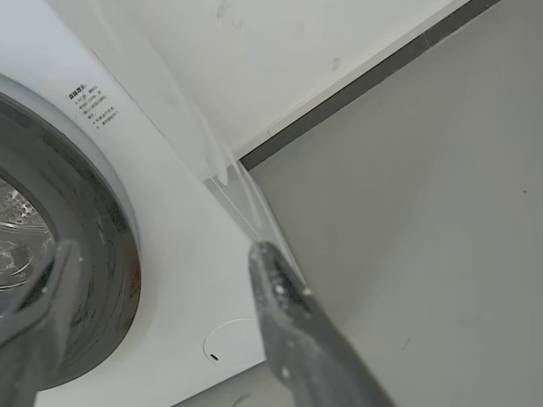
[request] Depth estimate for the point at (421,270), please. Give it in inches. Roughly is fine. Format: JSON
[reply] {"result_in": 28}
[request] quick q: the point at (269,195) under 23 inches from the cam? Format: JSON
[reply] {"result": false}
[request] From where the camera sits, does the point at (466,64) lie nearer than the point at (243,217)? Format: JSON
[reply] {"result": false}
